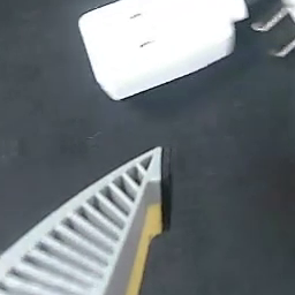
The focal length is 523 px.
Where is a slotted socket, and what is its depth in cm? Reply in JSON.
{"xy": [163, 34], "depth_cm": 17.4}
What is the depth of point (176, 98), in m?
0.185
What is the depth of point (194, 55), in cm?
17.9
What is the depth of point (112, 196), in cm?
10.8
